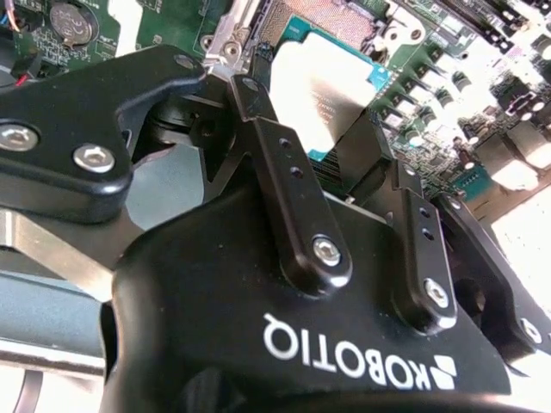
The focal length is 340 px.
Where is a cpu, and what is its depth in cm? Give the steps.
Location: (326, 86)
Edges: (276, 53), (355, 119)
Apparent size = sqrt((355 - 276)^2 + (119 - 53)^2) = 103 px
Actual size: about 4.1 cm
Depth = focal length * actual size / apparent size = 340 * 4.1 / 103 = 13.5 cm
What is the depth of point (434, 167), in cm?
24.2
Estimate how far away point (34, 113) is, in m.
0.06
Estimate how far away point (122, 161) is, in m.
0.06
